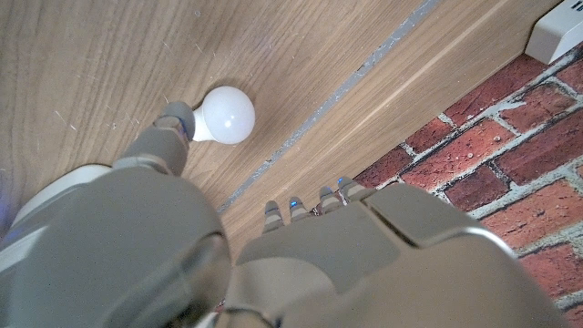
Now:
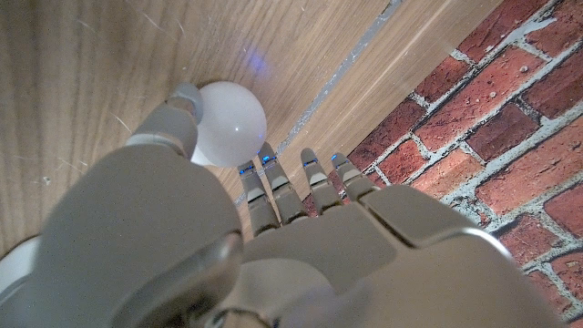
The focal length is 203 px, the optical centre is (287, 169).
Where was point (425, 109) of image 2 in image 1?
[412, 158]
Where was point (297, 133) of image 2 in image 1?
[290, 147]
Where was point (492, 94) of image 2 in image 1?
[469, 155]
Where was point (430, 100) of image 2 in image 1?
[417, 151]
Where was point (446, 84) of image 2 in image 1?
[432, 140]
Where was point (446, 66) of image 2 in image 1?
[433, 126]
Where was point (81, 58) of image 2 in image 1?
[158, 60]
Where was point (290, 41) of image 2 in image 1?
[284, 75]
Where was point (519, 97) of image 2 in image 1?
[492, 161]
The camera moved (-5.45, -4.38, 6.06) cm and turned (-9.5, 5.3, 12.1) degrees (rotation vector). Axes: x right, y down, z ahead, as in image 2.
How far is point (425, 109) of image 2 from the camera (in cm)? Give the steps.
Same point in image 1: (412, 158)
Lens distortion: small
With the camera's turn undone = (412, 158) rotated by (9.5, -5.3, -12.1) degrees = (383, 101)
Shift in x = 383 - 425 = -42 px
Pixels from centre = 383 - 287 = 96 px
Depth = (focal length * move right - pixels from centre * move ahead) / shift = (203 * (-5.45) - 96 * 6.06) / (-42) = (-1106.35 - 581.76) / (-42) = -1688.11 / (-42) = 40.2 cm
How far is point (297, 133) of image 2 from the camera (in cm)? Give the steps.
Same point in image 1: (290, 147)
Lens distortion: small
With the camera's turn undone = (290, 147) rotated by (9.5, -5.3, -12.1) degrees = (263, 114)
Shift in x = 263 - 297 = -34 px
Pixels from centre = 263 - 287 = -24 px
Depth = (focal length * move right - pixels from centre * move ahead) / shift = (203 * (-5.45) - (-24) * 6.06) / (-34) = (-1106.35 - (-145.44)) / (-34) = -960.91 / (-34) = 28.3 cm
